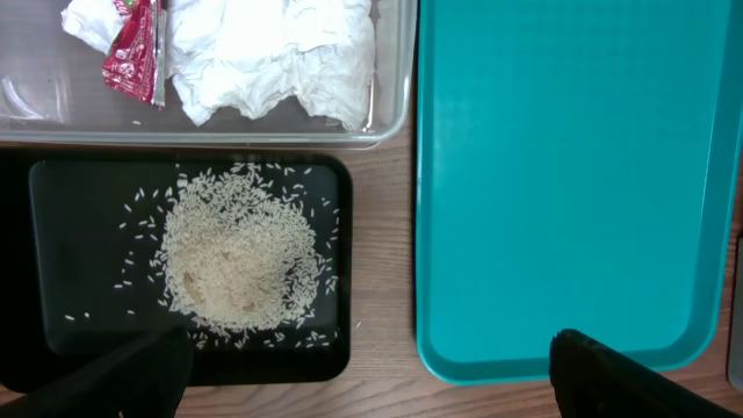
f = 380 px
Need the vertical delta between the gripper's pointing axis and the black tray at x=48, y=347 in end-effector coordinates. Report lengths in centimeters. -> Down 17.4 cm
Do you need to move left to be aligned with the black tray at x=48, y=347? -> Yes
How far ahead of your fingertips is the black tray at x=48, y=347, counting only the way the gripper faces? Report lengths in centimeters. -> 16.4 cm
